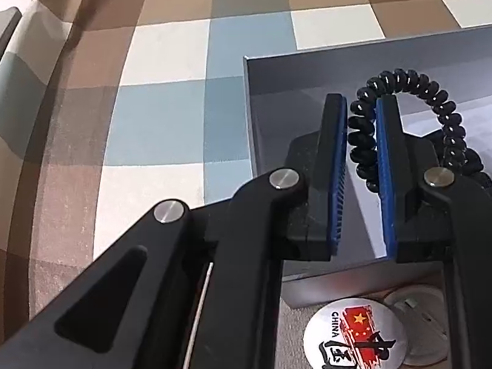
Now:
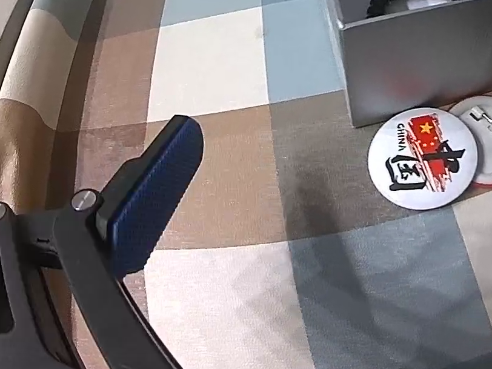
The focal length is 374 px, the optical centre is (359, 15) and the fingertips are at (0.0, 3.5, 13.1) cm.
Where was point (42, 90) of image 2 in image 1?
out of view
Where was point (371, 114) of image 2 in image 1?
[307, 300]
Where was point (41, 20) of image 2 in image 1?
out of view
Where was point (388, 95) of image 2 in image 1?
[324, 285]
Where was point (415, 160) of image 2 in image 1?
[348, 346]
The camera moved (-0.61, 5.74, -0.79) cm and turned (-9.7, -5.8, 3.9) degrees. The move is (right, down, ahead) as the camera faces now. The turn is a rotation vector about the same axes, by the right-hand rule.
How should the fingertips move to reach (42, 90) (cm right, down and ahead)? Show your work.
Match in image 1: out of view, so can't triangulate
Estimated depth ~ 14.1 cm
Right of the camera ~ -16.8 cm
Down from the camera ~ 4.0 cm
Offset = (right, down, depth) - fingertips = (-16.8, 4.0, 14.1) - (0.0, 3.5, 13.1) = (-16.8, 0.5, 1.0) cm
If I closed now, would that point be between the fingertips? no
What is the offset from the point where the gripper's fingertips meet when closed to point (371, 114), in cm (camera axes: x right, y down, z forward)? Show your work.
Match in image 1: (307, 300)
Lens distortion: too large to triangulate
Estimated depth ~ 14.6 cm
Right of the camera = (x - centre x) * depth / focal length = (371 - 359) * 14.6 / 374 = 0.5 cm
Down from the camera = (y - centre y) * depth / focal length = (114 - 15) * 14.6 / 374 = 3.9 cm
Offset = (right, down, depth) - fingertips = (0.5, 3.9, 14.6) - (0.0, 3.5, 13.1) = (0.5, 0.4, 1.5) cm
If I closed now, would that point be between the fingertips? maybe
